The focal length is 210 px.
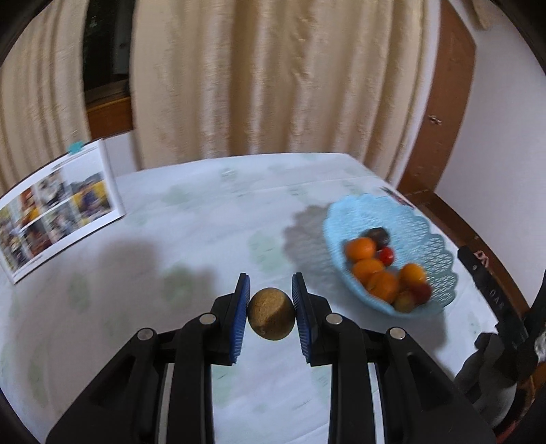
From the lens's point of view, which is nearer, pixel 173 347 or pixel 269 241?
pixel 173 347

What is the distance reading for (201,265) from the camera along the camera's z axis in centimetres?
25.2

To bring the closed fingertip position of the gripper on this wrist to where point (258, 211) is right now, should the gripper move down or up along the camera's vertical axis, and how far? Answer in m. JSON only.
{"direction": "up", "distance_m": 0.057}

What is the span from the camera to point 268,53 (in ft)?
1.67

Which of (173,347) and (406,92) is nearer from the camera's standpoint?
(173,347)

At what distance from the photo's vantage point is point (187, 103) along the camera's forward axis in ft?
1.59

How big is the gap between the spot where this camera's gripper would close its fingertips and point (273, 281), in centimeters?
12.2

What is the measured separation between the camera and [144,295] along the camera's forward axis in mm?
207

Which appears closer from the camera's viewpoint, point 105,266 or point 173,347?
point 173,347

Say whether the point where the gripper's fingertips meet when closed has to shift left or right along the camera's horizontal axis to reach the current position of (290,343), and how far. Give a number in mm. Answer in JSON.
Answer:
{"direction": "right", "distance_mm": 21}

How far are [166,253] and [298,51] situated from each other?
646 millimetres

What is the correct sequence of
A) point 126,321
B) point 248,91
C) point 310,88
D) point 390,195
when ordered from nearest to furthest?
1. point 126,321
2. point 390,195
3. point 248,91
4. point 310,88

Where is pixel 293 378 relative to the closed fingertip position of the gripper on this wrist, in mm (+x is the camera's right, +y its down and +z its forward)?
(23, 112, 31)

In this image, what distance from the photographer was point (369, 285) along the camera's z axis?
207mm

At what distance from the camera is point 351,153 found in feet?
2.81

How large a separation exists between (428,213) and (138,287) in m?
2.58

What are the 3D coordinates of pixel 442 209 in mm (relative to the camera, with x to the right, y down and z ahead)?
(2018, -190, 1853)

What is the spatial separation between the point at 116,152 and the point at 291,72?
0.62 meters

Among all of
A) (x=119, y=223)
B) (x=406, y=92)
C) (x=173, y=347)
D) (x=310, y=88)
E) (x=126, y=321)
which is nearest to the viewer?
(x=173, y=347)

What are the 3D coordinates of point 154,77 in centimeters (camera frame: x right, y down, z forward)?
(-32.3, -41.0, 40.4)

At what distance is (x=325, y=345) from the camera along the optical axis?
2.62 inches

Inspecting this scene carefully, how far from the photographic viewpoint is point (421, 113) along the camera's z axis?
3.320 feet

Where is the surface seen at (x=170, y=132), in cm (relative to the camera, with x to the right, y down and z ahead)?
(-30.5, -28.4, 54.1)

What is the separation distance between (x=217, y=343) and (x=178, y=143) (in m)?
0.65

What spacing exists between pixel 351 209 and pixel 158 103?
22.62 inches

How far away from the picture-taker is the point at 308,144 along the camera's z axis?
32.62 inches

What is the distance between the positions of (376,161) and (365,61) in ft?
1.58
